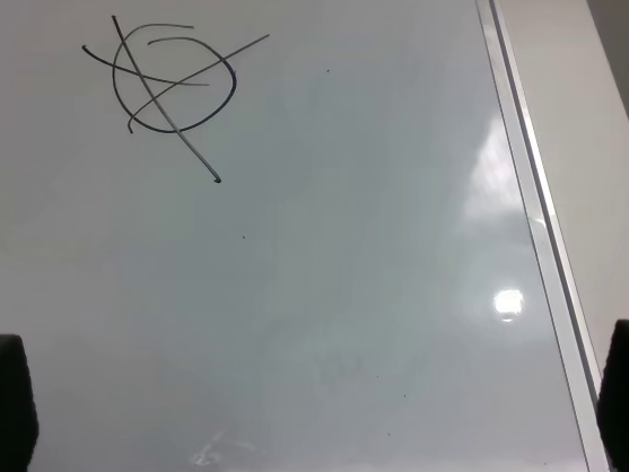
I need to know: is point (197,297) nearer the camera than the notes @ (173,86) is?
Yes.

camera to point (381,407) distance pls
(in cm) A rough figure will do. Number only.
37

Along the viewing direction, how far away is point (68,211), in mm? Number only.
426

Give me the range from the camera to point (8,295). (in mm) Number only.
395

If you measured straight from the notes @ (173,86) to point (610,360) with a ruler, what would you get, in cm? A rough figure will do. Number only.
42

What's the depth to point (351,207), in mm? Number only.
440

